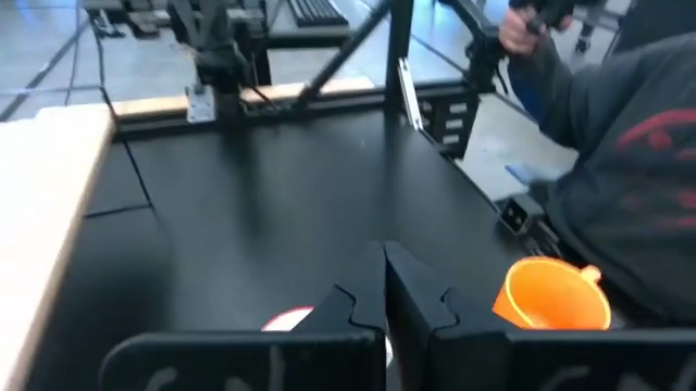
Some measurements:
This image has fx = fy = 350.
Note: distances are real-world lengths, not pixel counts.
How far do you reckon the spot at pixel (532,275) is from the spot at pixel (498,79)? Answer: 68.5 centimetres
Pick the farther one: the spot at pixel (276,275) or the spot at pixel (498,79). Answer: the spot at pixel (498,79)
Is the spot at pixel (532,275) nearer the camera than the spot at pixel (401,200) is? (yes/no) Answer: yes
